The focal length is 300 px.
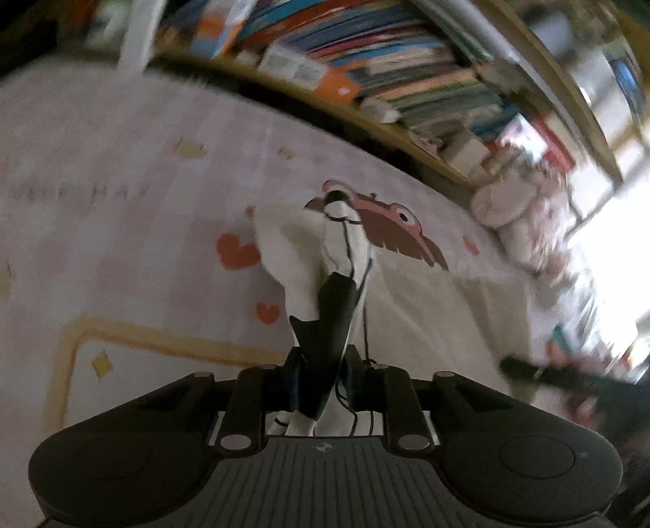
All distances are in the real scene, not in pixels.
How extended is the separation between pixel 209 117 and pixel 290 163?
0.361ft

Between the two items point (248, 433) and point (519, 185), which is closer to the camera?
point (248, 433)

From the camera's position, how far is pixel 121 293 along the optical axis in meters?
0.15

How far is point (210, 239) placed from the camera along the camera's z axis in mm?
204

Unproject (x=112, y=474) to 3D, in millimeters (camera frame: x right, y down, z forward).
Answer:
(-42, 39, 40)

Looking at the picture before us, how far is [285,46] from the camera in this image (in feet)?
1.13

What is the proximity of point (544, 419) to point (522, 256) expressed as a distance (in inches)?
20.74

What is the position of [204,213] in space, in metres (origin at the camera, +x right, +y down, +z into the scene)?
(-0.091, -0.050, 0.214)

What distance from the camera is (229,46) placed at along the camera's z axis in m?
0.32

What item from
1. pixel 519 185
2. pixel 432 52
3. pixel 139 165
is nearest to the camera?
pixel 139 165

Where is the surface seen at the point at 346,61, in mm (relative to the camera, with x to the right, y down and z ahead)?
(34, -337, 384)

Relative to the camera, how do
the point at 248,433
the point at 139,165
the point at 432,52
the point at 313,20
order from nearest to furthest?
the point at 248,433
the point at 139,165
the point at 313,20
the point at 432,52

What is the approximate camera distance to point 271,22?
32.4 centimetres

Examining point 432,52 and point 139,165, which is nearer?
point 139,165

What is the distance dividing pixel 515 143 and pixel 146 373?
0.65 m

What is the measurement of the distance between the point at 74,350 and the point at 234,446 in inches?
5.04

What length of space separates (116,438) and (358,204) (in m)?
0.31

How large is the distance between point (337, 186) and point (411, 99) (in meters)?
0.27

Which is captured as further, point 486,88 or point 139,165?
point 486,88

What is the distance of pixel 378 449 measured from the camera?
0.190ft

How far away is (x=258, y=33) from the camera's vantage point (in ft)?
1.10

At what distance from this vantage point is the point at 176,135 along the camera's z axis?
24.8cm

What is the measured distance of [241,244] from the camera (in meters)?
0.21
